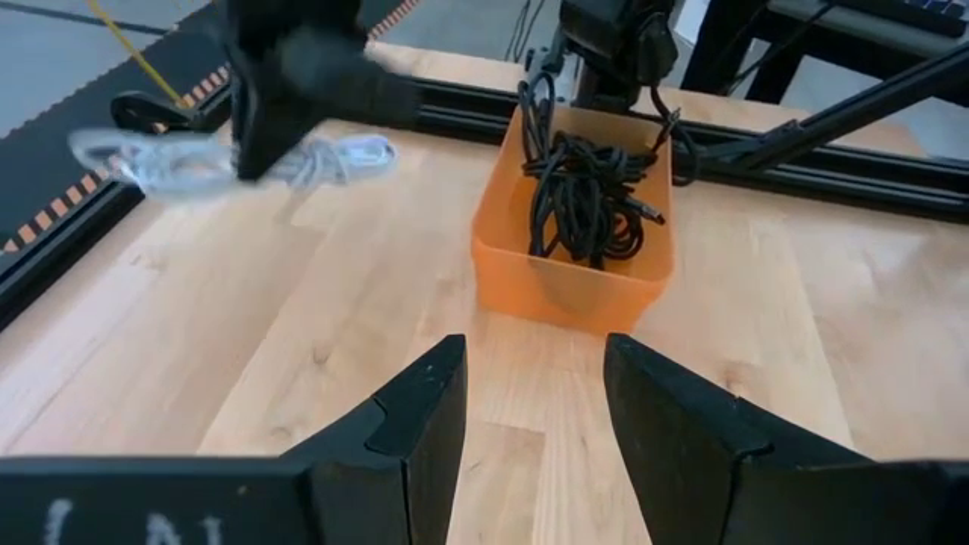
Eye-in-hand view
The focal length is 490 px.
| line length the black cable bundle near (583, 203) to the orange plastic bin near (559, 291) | 64 mm |
